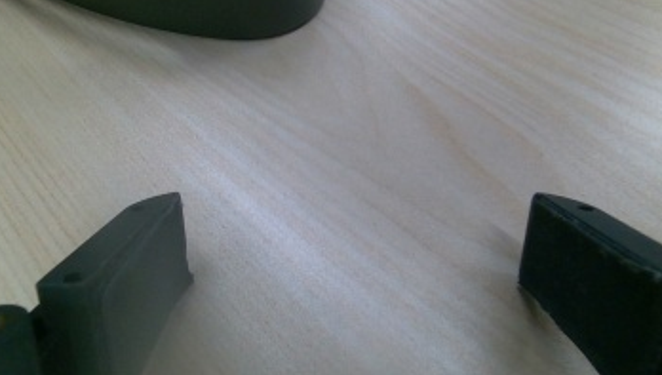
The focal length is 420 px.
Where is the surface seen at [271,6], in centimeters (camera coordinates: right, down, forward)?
(-2.0, -6.0, 13.8)

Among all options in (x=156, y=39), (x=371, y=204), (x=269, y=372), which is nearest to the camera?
(x=269, y=372)

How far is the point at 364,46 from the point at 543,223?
90 mm

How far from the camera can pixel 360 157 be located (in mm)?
125

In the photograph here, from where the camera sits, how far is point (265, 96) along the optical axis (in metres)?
0.135

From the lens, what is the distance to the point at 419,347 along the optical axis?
3.90 inches

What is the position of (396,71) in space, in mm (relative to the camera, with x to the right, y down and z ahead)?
(22, -40, 142)

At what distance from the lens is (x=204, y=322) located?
10.0 cm

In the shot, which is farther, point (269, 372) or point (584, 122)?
point (584, 122)

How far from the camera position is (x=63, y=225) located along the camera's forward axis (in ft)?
0.358

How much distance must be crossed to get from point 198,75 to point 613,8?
0.155 metres

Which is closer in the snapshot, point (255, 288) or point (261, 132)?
point (255, 288)

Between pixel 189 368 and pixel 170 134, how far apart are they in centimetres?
6.8

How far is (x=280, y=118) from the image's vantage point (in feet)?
0.429

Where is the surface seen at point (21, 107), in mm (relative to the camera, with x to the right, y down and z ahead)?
(-98, -25, 127)

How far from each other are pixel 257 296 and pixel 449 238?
5.3 cm

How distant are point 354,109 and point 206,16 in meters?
0.059

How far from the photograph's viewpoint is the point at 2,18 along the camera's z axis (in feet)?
0.478

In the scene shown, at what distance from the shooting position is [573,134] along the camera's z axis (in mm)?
131

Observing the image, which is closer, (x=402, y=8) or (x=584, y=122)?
(x=584, y=122)

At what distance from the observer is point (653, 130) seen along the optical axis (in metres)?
0.132

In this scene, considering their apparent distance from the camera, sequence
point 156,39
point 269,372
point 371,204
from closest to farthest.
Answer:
point 269,372
point 371,204
point 156,39

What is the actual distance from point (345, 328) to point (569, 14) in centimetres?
14.3
